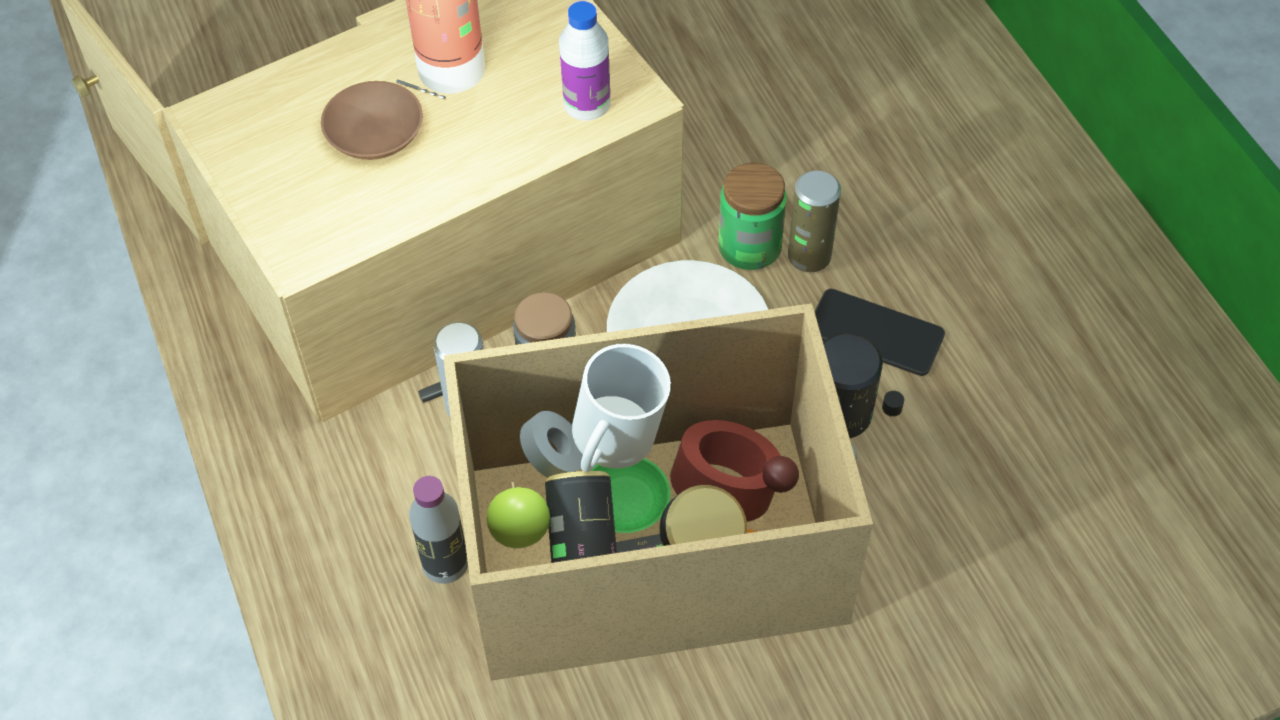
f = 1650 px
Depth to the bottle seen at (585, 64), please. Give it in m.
1.74 meters or so.

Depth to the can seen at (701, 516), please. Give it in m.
1.65 meters or so.

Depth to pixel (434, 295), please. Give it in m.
1.82 meters or so.

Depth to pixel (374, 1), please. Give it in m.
2.26 meters or so.

